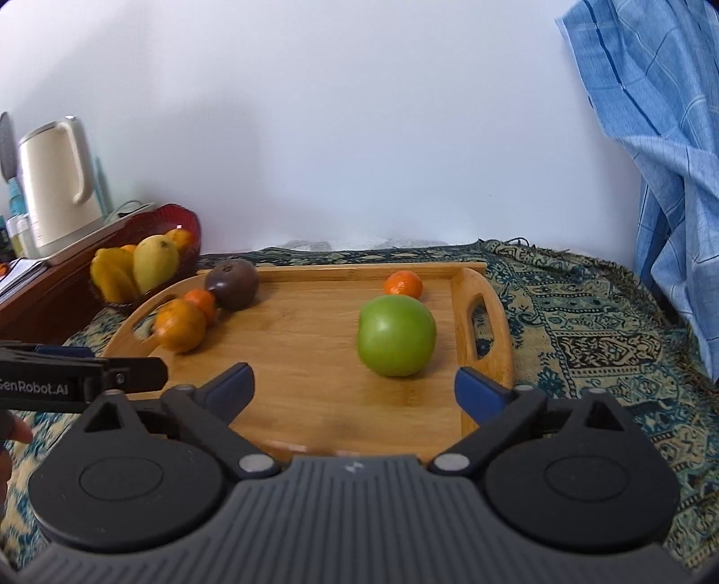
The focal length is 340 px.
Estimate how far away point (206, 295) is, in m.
0.323
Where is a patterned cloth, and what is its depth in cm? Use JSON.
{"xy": [585, 325], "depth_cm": 27.3}
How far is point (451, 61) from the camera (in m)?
0.429
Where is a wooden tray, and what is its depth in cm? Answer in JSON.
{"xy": [318, 402], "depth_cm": 22.8}
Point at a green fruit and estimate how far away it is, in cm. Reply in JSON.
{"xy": [398, 331], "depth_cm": 21.5}
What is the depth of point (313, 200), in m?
0.591
